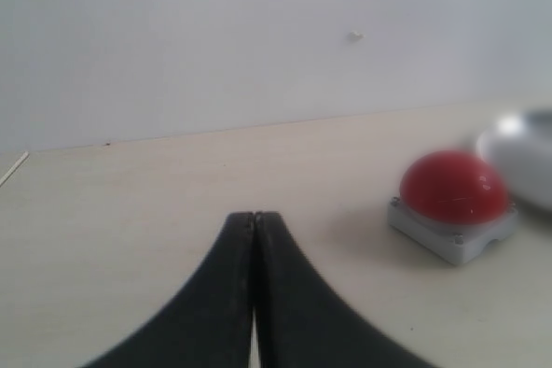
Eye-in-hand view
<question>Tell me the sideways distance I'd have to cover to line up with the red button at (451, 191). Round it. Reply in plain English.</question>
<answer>Probably 0.17 m right.</answer>
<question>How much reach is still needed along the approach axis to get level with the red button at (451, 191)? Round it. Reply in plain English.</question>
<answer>0.25 m or so.</answer>
